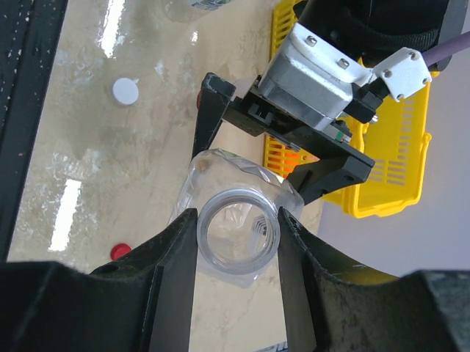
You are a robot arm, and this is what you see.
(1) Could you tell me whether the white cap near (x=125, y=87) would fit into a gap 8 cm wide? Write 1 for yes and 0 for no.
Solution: 1
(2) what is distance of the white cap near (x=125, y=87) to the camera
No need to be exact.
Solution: About 43 cm
